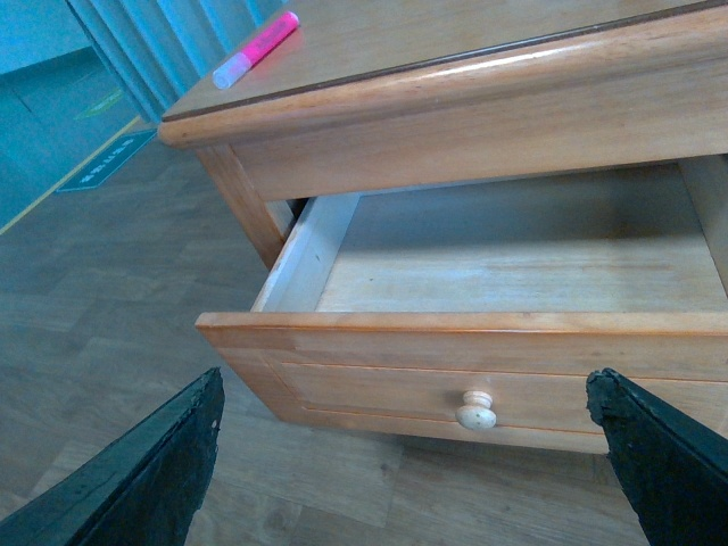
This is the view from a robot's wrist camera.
Along the approach axis only, how far from the fingertips to the drawer at pixel x=403, y=302 (mm)? Roughly 268 millimeters
how far is the round pale knob off the gripper centerline, left or right (mm)? Right 58 millimeters
How far should you strafe to line up with the pink marker (mm)? Left 80 millimeters
Which way must you shift to be aligned with the drawer at pixel x=403, y=302: left or right? Right
Homework: in the wrist camera image, how far above or below the gripper axis is the round pale knob (mm)? Down 136 millimeters
To center the gripper's aim on the pink marker, which vertical direction in the camera picture? Up
From this vantage point, how far off is the round pale knob (mm)? Roughly 270 millimeters
